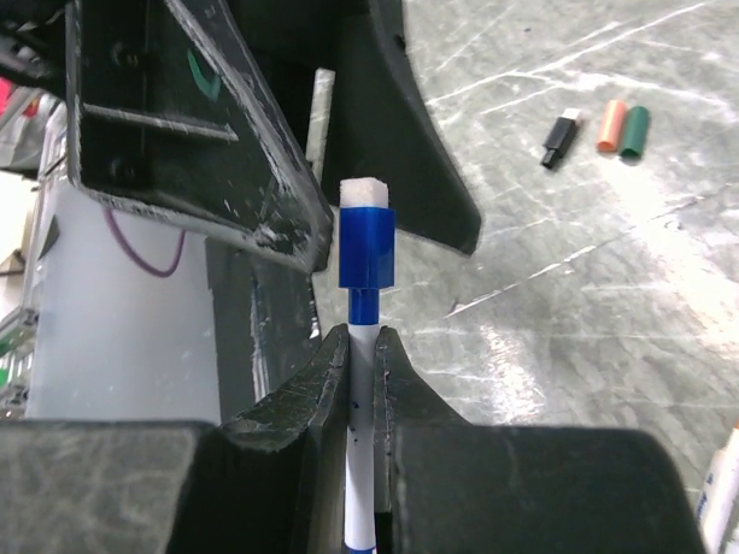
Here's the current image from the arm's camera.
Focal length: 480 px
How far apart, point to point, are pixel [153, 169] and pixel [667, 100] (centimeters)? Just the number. 29.9
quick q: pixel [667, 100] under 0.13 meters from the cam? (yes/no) no
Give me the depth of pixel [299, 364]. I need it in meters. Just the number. 0.389
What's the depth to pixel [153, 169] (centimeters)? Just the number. 13.7
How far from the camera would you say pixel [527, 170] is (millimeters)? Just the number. 327
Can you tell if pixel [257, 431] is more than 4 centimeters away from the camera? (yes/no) yes
